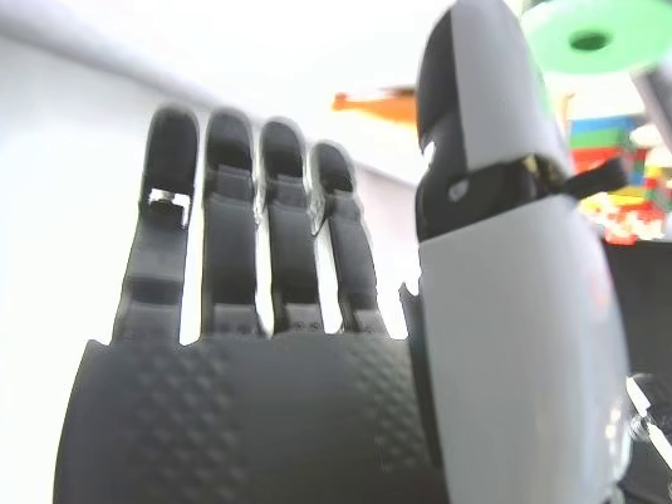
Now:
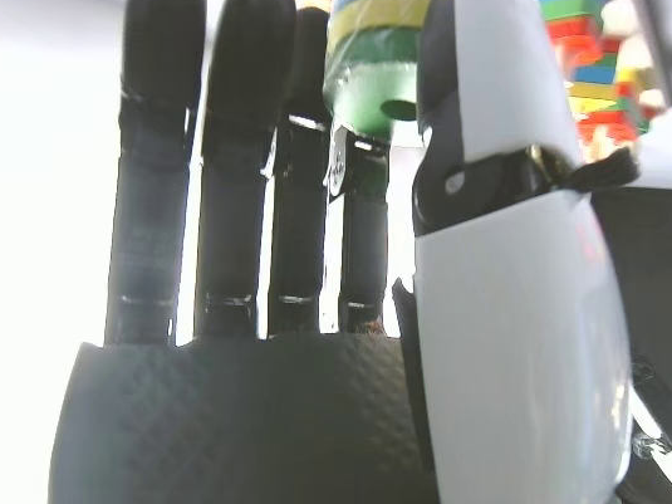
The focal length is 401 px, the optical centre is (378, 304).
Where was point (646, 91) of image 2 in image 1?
[671, 179]
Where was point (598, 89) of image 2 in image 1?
[629, 190]
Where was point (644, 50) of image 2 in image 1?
[668, 155]
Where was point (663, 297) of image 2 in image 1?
out of view
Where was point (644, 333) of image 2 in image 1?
out of view
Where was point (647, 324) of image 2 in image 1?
out of view
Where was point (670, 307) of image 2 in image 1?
out of view
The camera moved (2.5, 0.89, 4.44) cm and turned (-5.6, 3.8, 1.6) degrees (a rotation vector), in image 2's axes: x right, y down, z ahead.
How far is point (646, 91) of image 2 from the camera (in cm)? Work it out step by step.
Same point in image 1: (671, 179)
Lens distortion: too large to triangulate
Estimated depth: about 24.3 cm
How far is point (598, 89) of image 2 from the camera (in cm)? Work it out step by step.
Same point in image 1: (629, 190)
Lens distortion: too large to triangulate
Estimated depth: about 18.2 cm
